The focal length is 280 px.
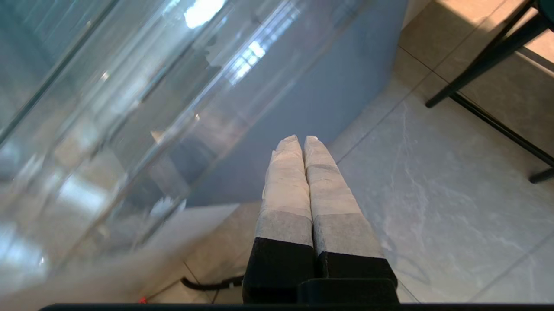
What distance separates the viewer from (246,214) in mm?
1132

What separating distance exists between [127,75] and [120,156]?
0.363 ft

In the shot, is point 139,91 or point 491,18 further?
point 491,18

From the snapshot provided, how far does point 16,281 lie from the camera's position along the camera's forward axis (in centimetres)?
49.5

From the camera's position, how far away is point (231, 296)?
110.0 centimetres

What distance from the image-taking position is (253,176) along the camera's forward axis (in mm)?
744

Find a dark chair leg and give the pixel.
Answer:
(489,56)

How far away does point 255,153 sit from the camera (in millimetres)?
642

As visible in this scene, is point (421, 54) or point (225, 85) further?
point (421, 54)

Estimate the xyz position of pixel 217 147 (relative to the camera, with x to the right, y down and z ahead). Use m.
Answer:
(-0.109, -0.016, 0.499)

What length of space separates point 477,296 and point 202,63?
3.613 feet

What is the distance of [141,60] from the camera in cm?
33.3

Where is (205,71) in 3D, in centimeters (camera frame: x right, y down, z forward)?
(-9.4, -11.0, 35.8)

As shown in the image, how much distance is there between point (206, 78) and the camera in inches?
14.28

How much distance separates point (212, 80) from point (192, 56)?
0.126 ft

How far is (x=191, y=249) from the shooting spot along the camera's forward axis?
1.13 m

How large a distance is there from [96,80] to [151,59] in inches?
2.75
